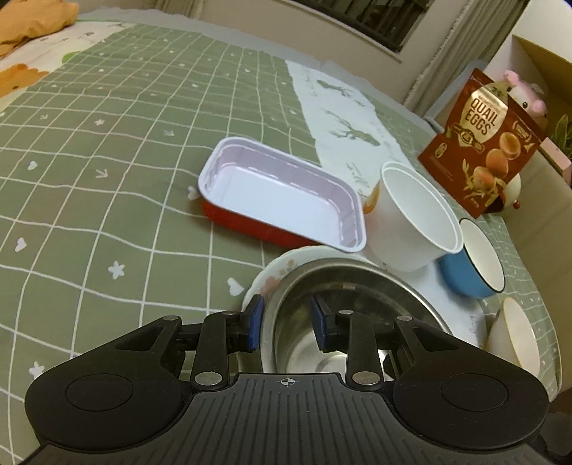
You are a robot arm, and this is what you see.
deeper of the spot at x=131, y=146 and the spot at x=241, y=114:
The spot at x=241, y=114
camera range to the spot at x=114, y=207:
201 millimeters
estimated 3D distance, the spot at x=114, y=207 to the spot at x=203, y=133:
164 millimeters
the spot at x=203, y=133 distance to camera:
316 millimeters
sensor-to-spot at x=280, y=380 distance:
61 millimeters
